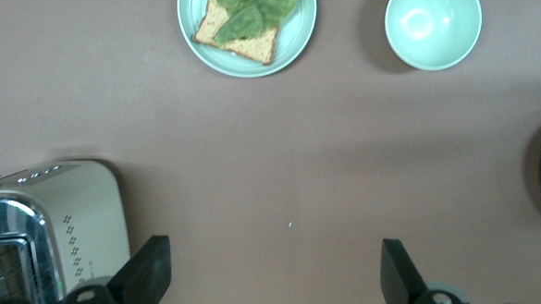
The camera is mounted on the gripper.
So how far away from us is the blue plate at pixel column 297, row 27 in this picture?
Approx. 52.8 cm.
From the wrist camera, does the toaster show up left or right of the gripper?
Left.
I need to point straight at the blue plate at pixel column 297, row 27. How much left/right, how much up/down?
0.7 cm to the right, then 17.1 cm up.
